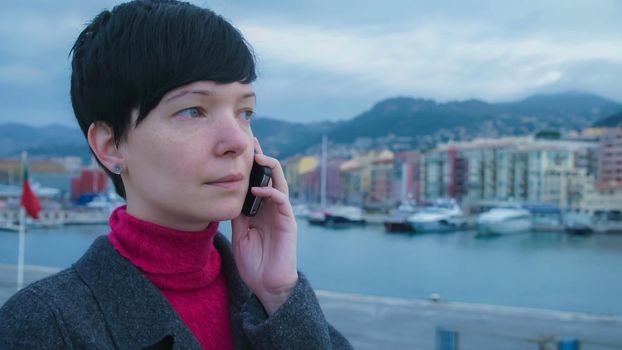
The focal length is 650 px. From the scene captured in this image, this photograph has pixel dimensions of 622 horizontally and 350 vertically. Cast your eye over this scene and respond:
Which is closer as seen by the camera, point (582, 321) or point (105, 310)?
point (105, 310)

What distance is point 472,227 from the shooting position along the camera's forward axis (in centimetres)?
1712

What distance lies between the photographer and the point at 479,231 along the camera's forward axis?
16.0m

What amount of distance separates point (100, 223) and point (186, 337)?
1386 centimetres

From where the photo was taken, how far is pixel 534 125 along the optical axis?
17.6 m

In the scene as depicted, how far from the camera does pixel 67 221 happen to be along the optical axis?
14.9m

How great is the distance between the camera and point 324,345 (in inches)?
30.9

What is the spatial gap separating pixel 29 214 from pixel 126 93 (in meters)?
7.01

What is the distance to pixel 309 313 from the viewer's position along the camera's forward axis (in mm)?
785

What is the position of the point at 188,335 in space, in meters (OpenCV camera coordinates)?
(-0.13, 0.18, 0.71)

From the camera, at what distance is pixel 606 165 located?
43.2 ft

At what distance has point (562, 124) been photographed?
16594mm

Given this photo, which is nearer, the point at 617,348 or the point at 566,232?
the point at 617,348

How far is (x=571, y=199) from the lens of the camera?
537 inches

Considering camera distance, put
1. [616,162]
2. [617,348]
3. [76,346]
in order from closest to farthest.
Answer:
[76,346]
[617,348]
[616,162]

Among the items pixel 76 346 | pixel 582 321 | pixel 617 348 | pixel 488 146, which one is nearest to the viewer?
pixel 76 346

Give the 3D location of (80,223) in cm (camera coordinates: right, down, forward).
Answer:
(-528, 111, 1479)

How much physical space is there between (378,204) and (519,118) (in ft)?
15.5

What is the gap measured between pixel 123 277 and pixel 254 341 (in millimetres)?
172

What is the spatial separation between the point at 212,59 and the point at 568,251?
47.6 ft

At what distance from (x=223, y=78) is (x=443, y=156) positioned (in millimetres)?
16897

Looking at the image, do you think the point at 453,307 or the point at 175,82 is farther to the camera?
the point at 453,307

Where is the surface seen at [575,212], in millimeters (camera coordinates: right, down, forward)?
(5717, 811, 13953)
